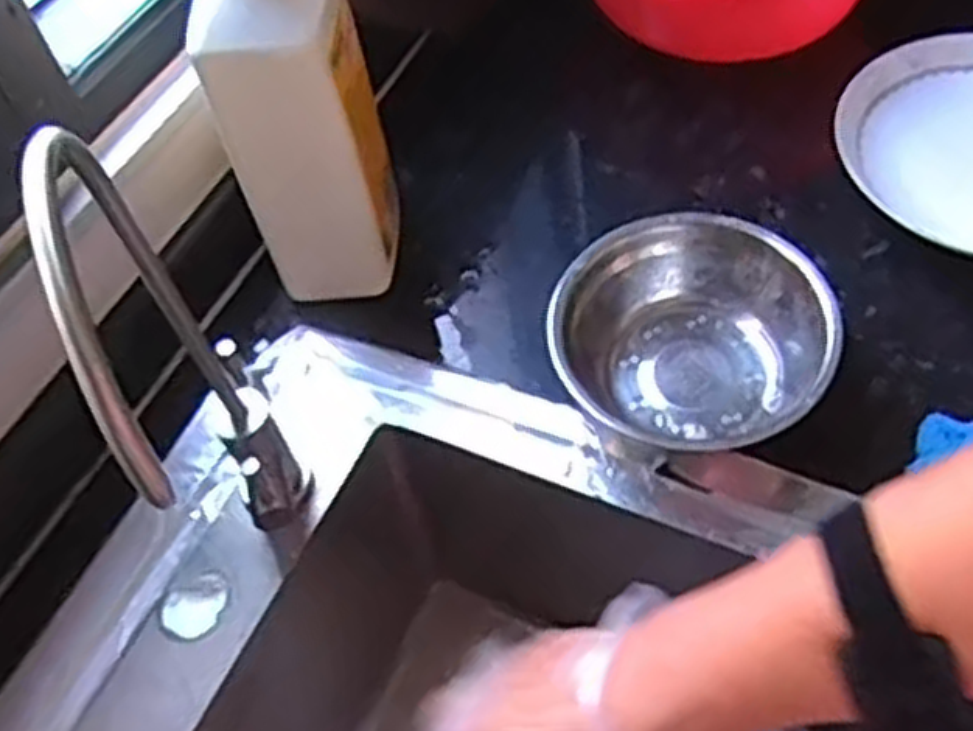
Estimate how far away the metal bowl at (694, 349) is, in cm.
63.1
